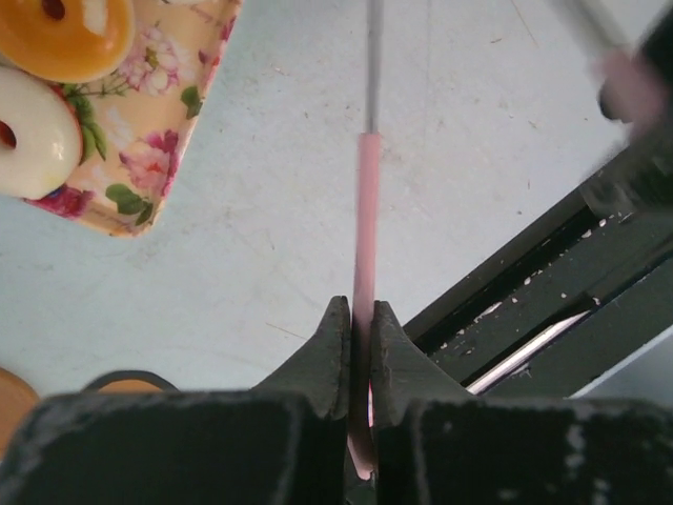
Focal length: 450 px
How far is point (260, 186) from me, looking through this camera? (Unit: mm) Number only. 297
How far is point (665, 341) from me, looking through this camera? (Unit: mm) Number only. 349
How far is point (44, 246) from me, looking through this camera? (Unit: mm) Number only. 310
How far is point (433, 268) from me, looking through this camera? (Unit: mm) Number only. 323
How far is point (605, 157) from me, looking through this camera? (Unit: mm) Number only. 293
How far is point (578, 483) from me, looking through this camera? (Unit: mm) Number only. 29
